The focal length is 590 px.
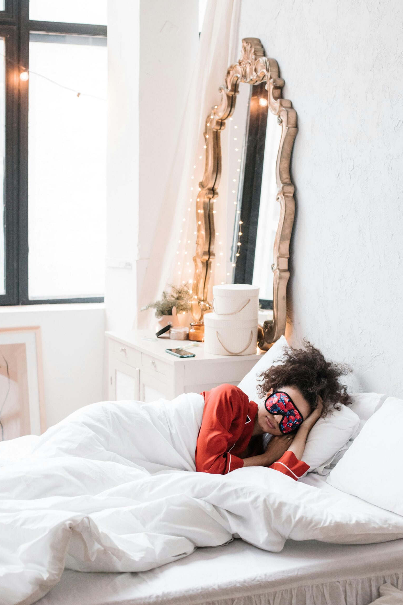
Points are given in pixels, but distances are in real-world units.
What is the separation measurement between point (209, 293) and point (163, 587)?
2056mm

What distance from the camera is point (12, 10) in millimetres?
3670

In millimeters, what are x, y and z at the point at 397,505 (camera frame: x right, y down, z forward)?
(542, 560, 1644)

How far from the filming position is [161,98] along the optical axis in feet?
11.3

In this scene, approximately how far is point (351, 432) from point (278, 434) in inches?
9.6

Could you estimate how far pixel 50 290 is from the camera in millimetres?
3928

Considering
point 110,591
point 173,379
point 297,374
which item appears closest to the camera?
point 110,591

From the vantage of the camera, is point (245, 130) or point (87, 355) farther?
point (87, 355)

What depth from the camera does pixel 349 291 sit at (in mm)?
2260

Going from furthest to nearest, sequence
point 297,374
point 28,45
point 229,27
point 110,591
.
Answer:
point 28,45 > point 229,27 > point 297,374 > point 110,591

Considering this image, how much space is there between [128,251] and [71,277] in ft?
1.88

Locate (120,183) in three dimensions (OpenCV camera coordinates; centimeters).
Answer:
(-50, -73, 367)

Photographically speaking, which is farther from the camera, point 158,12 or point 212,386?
point 158,12

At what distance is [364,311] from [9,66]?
280 cm

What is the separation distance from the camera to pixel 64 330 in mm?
3762

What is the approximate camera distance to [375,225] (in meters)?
2.11

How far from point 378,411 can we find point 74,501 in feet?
3.31

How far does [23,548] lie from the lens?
121 centimetres

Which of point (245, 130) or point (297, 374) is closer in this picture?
point (297, 374)

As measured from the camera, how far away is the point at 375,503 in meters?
1.70

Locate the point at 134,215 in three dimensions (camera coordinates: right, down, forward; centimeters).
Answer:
(-39, -51, 351)

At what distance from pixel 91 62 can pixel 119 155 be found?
715 mm

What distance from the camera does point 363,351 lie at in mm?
2193
